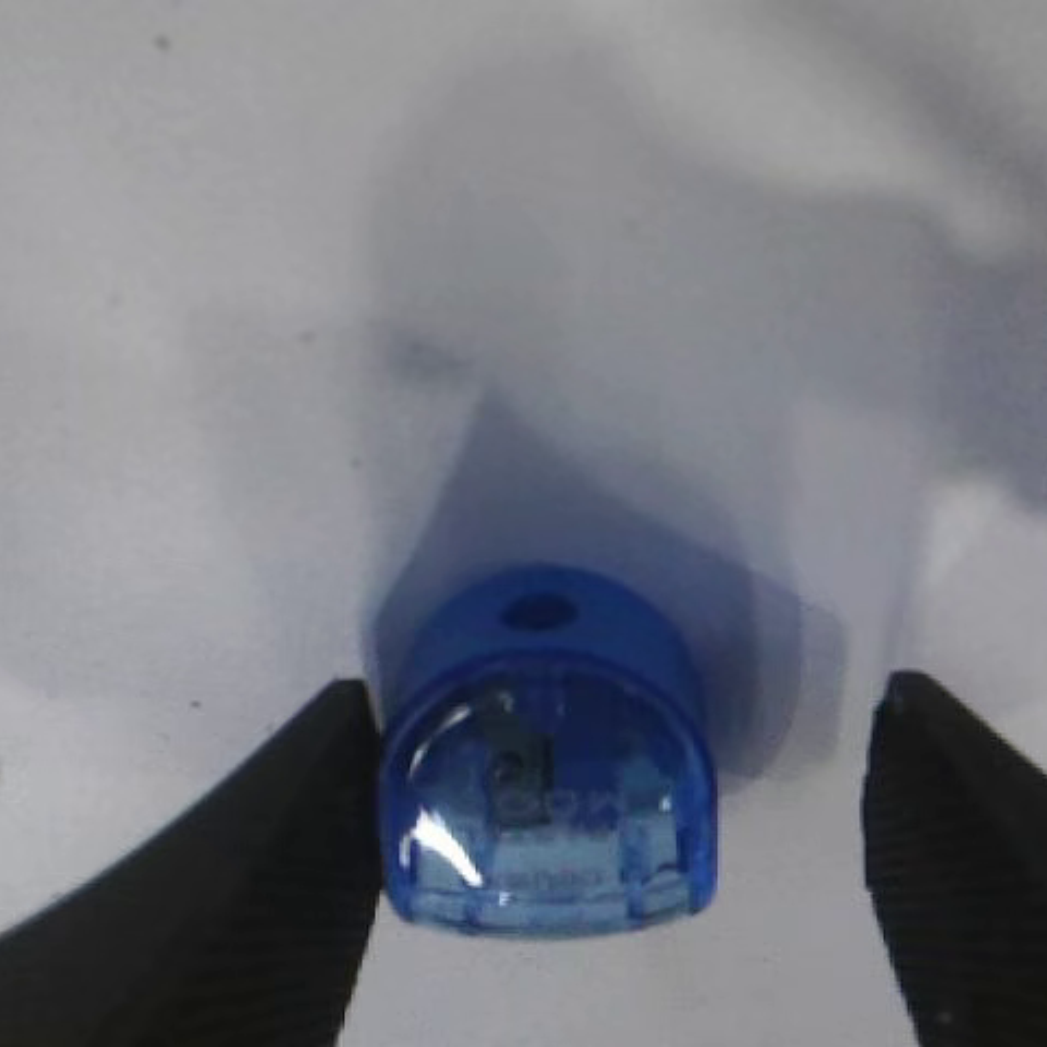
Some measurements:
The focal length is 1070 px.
With the gripper opened to 2 cm, will the blue pencil sharpener fit between the fingers? True or false? False
